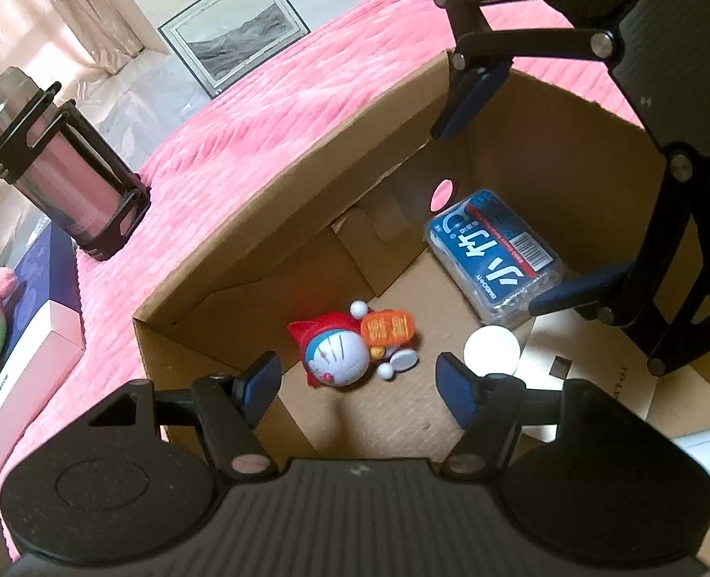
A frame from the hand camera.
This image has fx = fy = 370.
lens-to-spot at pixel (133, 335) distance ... 32 cm
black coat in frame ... False
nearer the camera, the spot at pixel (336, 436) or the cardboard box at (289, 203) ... The cardboard box at (289, 203)
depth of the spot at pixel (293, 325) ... 22 cm
